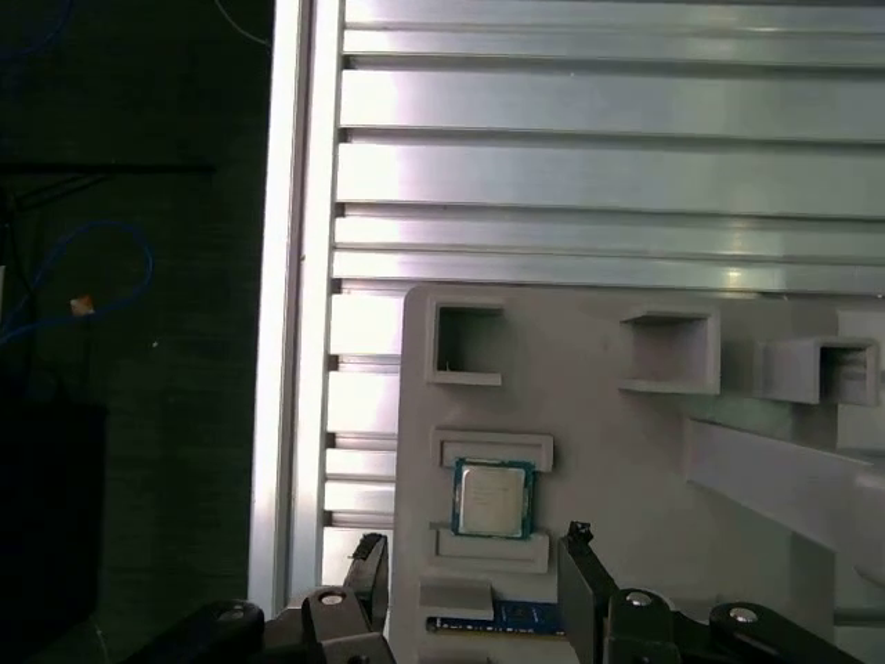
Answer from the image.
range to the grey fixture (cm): 27.2
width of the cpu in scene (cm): 3.8
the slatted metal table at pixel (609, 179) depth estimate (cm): 28.5
